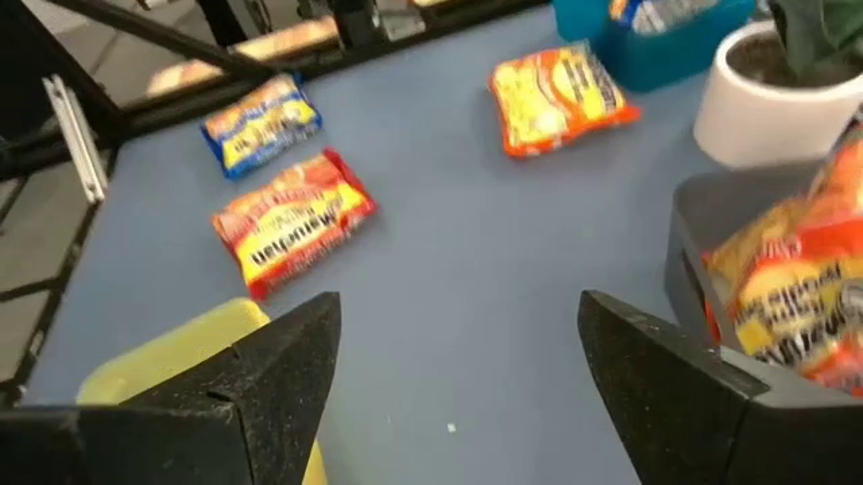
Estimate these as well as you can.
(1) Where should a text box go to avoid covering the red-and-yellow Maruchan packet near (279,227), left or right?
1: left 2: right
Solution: 2
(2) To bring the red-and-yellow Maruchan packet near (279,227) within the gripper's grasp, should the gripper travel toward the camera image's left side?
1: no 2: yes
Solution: 2
